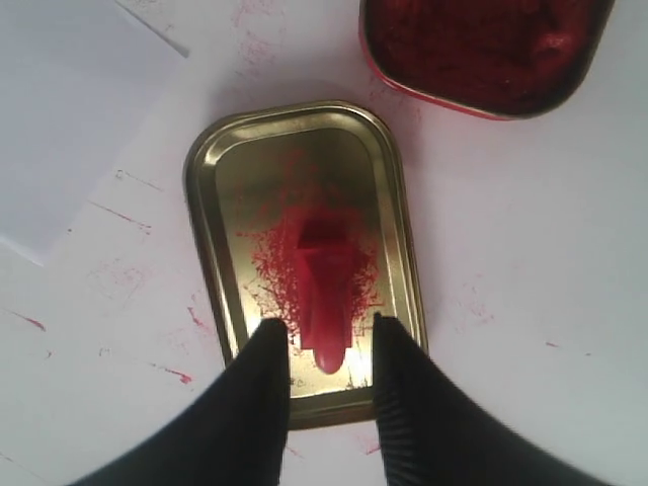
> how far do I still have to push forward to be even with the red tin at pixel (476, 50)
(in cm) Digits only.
9.3
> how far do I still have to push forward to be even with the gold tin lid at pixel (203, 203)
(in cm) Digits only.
8.9
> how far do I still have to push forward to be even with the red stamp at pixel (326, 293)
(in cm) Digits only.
5.8
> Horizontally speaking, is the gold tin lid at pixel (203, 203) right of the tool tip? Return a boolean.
false
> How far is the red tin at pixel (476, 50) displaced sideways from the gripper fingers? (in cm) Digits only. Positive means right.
5.5
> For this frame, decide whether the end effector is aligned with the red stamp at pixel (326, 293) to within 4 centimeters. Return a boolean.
true
